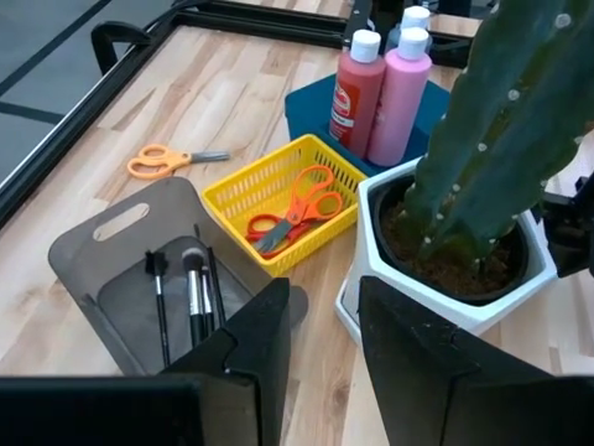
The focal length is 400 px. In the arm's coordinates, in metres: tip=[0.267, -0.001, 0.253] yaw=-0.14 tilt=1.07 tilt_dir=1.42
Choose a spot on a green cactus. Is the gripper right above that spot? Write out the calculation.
Green cactus: at (526, 112)
Where the gripper would land: below the image
Error right in the image ≈ 0.093 m
Error up in the image ≈ 0.096 m
Image right, in the arm's axes = (cos(yaw), sin(yaw)) = (cos(-0.14), sin(-0.14)) = (0.990, -0.140)
Image up, in the arm's axes = (-sin(yaw), cos(yaw)) = (0.140, 0.990)
Move = error right · image right + error up · image up = 0.093 · (0.990, -0.140) + 0.096 · (0.140, 0.990) = (0.106, 0.082) m
Target = tip + move = (0.267, -0.001) + (0.106, 0.082) = (0.373, 0.081) m
Distance to move = √(0.106² + 0.082²) = 0.134 m
Lined up (within 0.02 m)? 0.134 ≥ 0.02, so no
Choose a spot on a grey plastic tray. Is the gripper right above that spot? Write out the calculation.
Grey plastic tray: at (118, 229)
Where the gripper would land: below the image
Error right in the image ≈ -0.179 m
Error up in the image ≈ 0.199 m
Image right, in the arm's axes = (cos(yaw), sin(yaw)) = (cos(-0.14), sin(-0.14)) = (0.990, -0.140)
Image up, in the arm's axes = (-sin(yaw), cos(yaw)) = (0.140, 0.990)
Move = error right · image right + error up · image up = -0.179 · (0.990, -0.140) + 0.199 · (0.140, 0.990) = (-0.149, 0.222) m
Target = tip + move = (0.267, -0.001) + (-0.149, 0.222) = (0.118, 0.221) m
Distance to move = √((-0.149)² + 0.222²) = 0.267 m
Lined up (within 0.02 m)? 0.267 ≥ 0.02, so no
